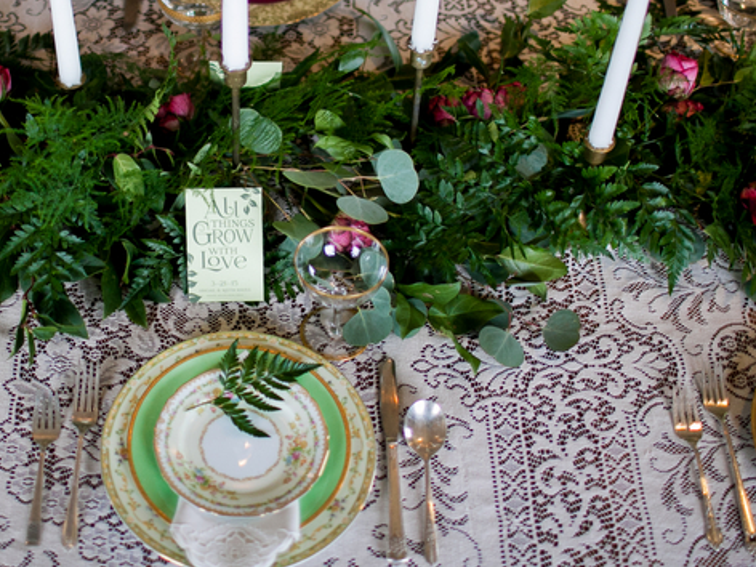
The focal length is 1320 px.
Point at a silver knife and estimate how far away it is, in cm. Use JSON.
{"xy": [393, 446], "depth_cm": 127.6}
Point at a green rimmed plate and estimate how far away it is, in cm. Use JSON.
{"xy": [156, 492], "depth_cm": 123.3}
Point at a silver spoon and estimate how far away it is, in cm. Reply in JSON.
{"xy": [426, 447], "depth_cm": 127.7}
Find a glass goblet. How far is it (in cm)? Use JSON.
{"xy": [337, 284], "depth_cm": 132.0}
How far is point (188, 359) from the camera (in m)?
1.320
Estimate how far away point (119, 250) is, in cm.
138.7
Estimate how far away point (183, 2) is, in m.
1.627
